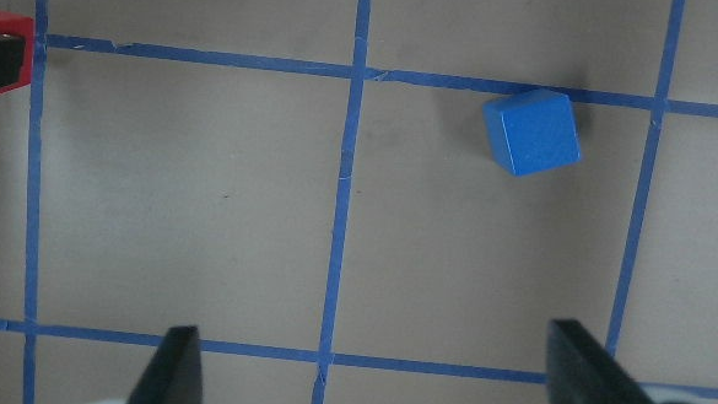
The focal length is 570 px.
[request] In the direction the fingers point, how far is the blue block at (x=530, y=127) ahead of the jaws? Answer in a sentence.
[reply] Along where the gripper points, the separation between its tips and the blue block at (x=530, y=127) is 23.7 centimeters.
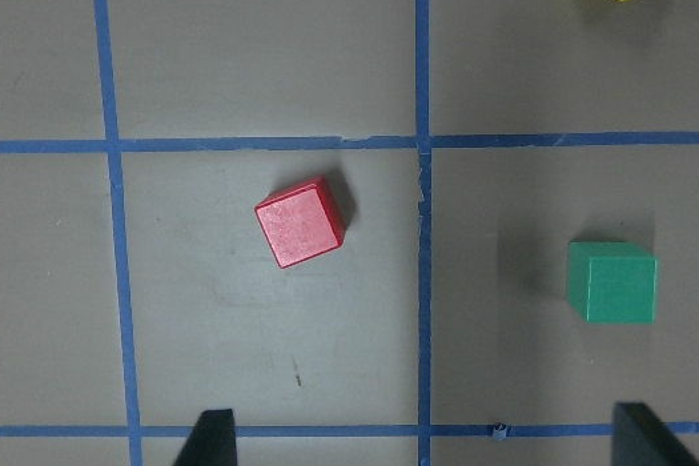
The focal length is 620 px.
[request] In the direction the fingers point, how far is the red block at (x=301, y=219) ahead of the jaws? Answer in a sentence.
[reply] Along where the gripper points, the separation between its tips and the red block at (x=301, y=219) is 27.9 centimeters.
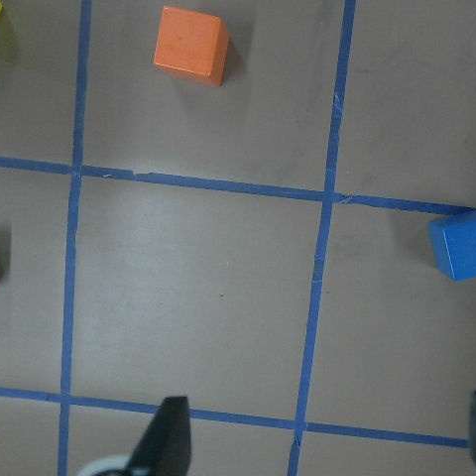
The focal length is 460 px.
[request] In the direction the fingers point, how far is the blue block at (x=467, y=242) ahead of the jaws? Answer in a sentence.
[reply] Along where the gripper points, the separation between its tips and the blue block at (x=467, y=242) is 23.9 centimeters.
